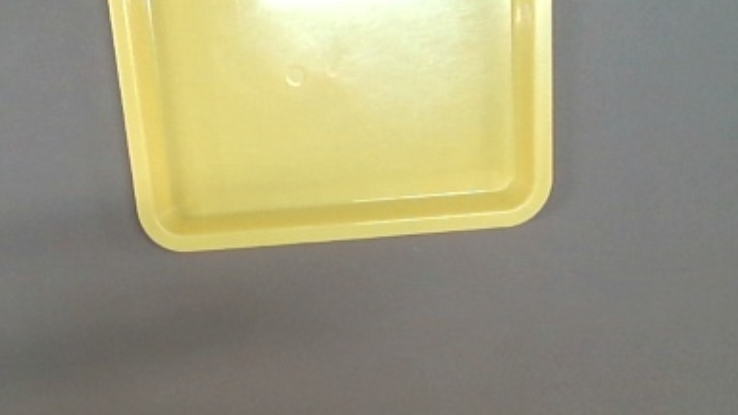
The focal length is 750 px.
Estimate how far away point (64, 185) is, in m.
0.63
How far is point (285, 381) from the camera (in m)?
0.67
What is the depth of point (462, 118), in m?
0.60
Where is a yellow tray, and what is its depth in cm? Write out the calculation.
Pixel: (335, 58)
Endpoints: (122, 86), (551, 44)
Size in the image = sqrt((551 - 122)**2 + (86 - 44)**2) = 431 px
Physical size ~ 33.5 cm
Depth = focal length * physical size / size in the image = 750 * 33.5 / 431 = 58.3 cm
